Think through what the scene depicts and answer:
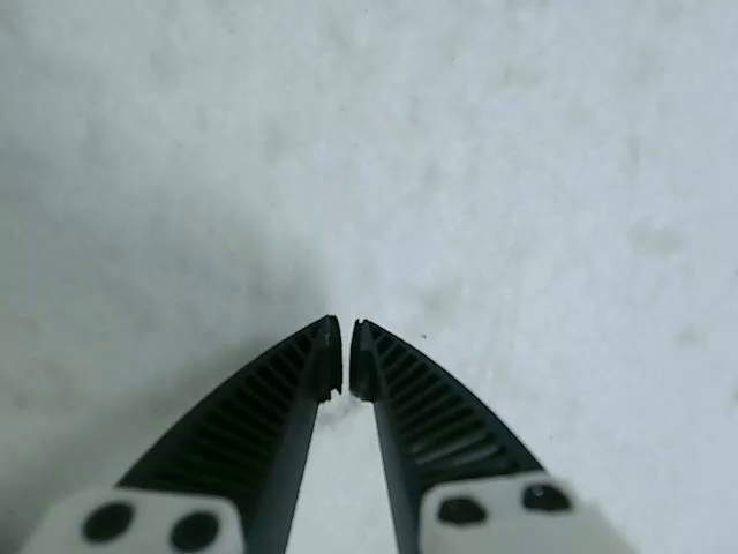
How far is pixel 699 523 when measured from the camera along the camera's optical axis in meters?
0.179

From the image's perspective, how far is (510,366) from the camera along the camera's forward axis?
0.154m

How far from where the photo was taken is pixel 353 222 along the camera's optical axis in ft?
0.453

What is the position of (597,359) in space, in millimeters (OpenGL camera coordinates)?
(68, -26, -163)

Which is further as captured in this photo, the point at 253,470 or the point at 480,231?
the point at 480,231

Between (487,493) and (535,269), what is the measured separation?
0.089 metres

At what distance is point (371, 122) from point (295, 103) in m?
0.021

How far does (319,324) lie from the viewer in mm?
125

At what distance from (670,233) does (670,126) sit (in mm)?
35

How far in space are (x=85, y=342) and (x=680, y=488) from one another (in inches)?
7.32

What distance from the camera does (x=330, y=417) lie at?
0.137 m

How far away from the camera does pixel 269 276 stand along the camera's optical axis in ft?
0.431

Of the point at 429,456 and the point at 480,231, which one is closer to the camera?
the point at 429,456

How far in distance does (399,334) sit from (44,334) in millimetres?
84

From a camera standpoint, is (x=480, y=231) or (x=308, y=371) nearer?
(x=308, y=371)

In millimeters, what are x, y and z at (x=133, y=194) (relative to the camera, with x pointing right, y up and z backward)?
(-57, 19, -121)

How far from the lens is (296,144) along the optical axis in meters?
0.133

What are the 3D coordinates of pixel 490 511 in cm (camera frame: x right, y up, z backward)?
(1.6, -3.4, -7.6)

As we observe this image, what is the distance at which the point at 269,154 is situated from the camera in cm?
13.1

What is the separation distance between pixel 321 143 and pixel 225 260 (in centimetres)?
3.9

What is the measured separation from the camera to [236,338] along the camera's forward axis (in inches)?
5.04

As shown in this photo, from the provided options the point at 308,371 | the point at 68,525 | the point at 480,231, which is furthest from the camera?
the point at 480,231

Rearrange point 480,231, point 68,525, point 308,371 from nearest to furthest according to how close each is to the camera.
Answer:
point 68,525 → point 308,371 → point 480,231
